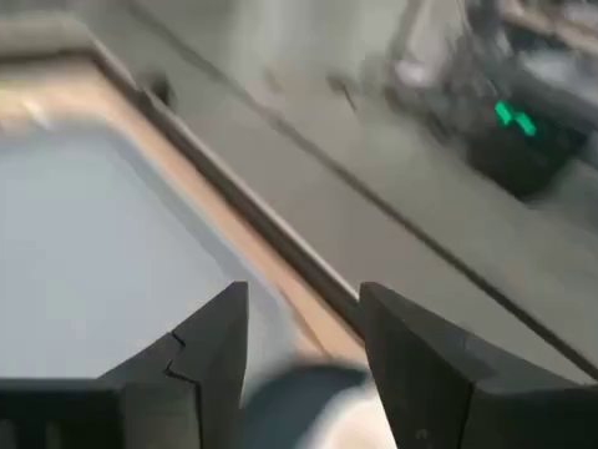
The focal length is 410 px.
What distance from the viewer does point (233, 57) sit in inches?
103.14

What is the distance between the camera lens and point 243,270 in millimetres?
428

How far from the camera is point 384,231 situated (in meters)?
1.89

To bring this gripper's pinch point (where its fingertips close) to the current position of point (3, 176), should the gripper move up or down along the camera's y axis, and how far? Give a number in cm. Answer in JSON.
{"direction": "up", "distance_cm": 7.4}

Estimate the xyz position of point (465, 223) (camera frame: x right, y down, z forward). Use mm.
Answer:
(849, -3, 2139)

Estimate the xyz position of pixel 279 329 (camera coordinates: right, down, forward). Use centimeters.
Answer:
(-2.0, 10.3, 39.5)

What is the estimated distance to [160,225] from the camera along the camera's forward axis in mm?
455

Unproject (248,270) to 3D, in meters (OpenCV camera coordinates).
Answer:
(-0.054, 0.048, 0.427)

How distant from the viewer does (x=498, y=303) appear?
179.7 centimetres

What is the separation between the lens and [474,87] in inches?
107.66

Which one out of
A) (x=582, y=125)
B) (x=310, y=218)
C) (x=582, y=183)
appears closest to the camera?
(x=310, y=218)

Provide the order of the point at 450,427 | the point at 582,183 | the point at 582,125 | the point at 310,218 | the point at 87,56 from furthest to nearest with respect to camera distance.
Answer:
the point at 582,183 → the point at 582,125 → the point at 310,218 → the point at 87,56 → the point at 450,427

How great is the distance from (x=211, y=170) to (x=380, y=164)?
1.85 meters

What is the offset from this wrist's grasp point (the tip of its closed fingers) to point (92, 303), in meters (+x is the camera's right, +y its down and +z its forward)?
(-0.197, 0.056, 0.256)

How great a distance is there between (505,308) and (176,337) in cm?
196.3

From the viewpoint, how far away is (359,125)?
2.51 m

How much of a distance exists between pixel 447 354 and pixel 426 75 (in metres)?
3.22

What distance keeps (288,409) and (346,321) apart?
126mm

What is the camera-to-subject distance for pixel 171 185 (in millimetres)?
471

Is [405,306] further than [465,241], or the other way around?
[465,241]

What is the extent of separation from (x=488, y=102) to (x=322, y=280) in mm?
2438

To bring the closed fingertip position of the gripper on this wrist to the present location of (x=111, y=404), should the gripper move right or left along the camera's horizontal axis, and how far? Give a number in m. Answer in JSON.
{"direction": "left", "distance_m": 0.018}

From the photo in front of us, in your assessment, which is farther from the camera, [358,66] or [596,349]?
[358,66]

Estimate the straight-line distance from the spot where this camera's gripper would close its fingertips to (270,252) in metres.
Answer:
0.37

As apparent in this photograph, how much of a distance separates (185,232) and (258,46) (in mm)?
2721

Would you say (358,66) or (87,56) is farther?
(358,66)

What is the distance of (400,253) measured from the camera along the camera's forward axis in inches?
71.44
